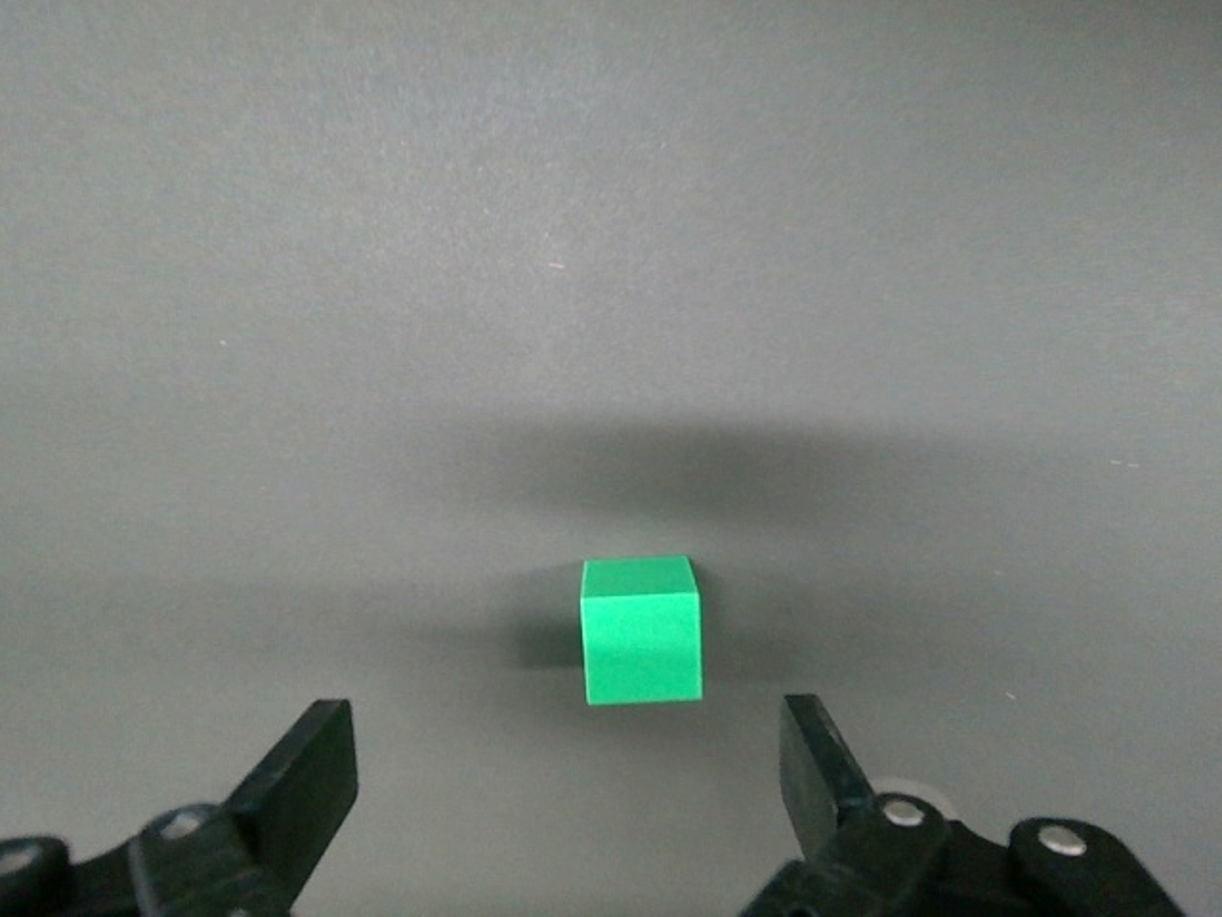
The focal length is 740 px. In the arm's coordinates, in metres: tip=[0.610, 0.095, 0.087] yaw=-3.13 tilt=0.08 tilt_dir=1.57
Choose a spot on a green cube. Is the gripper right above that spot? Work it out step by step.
Green cube: pixel (642, 600)
Spot straight below the gripper: (582, 646)
Gap right in the picture ~ 0.018 m
Gap up in the picture ~ 0.015 m
Picture right, in the arm's axes = (cos(yaw), sin(yaw)) = (cos(-3.13), sin(-3.13)) = (-1.000, -0.012)
Picture up, in the arm's axes = (-sin(yaw), cos(yaw)) = (0.012, -1.000)
Move = gap right * picture right + gap up * picture up = 0.018 * (-1.000, -0.012) + 0.015 * (0.012, -1.000) = (-0.018, -0.015) m
Goal = tip + move = (0.610, 0.095) + (-0.018, -0.015) = (0.592, 0.080) m
Distance to move = sqrt((-0.018)**2 + (-0.015)**2) = 0.023 m
Lined up (within 0.02 m)? 0.023 >= 0.02, so no
